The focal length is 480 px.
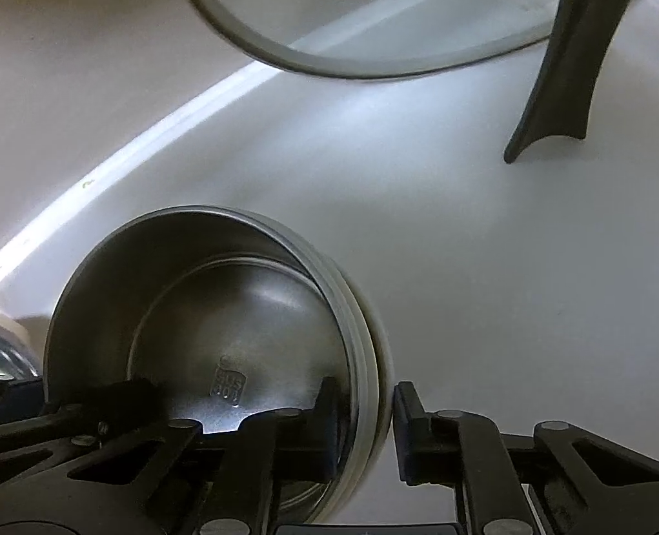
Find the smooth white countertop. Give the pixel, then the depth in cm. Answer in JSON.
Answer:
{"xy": [593, 282], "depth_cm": 23.1}

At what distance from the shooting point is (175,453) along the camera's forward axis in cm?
7.8

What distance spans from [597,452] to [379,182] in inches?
8.81

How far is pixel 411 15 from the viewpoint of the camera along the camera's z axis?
285mm

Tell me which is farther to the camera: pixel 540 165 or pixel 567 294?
pixel 540 165

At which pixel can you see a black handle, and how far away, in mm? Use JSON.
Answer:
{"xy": [590, 7], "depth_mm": 165}

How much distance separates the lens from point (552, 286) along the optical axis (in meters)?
0.23

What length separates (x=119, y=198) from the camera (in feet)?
0.82

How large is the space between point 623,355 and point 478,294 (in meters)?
0.08

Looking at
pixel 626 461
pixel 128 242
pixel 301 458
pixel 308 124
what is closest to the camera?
pixel 626 461

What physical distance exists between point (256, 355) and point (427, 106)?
0.22 m

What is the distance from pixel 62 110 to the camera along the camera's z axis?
0.665 ft

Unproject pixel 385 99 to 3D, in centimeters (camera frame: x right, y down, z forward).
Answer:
(3.7, -11.3, 31.2)

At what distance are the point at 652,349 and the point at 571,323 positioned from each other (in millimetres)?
49

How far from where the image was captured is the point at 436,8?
29.0cm

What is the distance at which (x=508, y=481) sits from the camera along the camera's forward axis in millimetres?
67

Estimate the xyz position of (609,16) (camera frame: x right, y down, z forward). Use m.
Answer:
(0.124, -0.115, 0.171)

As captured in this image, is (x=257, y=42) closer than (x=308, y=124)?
Yes

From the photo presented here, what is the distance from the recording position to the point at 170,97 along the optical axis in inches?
9.51
